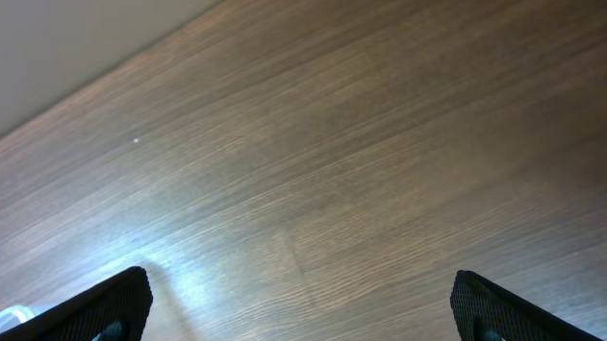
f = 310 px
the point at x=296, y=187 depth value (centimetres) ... 35.1
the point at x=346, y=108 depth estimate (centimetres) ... 35.1
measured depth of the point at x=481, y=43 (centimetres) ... 33.3
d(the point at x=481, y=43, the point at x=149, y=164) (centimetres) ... 40.7
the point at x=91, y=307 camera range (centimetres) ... 6.9
